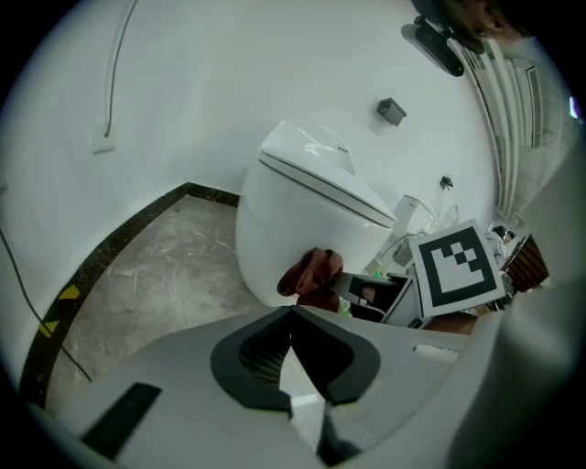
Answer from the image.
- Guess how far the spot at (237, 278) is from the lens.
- 475 millimetres.
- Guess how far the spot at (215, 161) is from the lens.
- 741 millimetres.
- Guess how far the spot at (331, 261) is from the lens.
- 185 millimetres.
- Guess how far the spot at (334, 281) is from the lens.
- 175 millimetres.
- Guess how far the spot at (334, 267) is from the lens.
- 183 millimetres.
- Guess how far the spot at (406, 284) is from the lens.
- 88 millimetres.
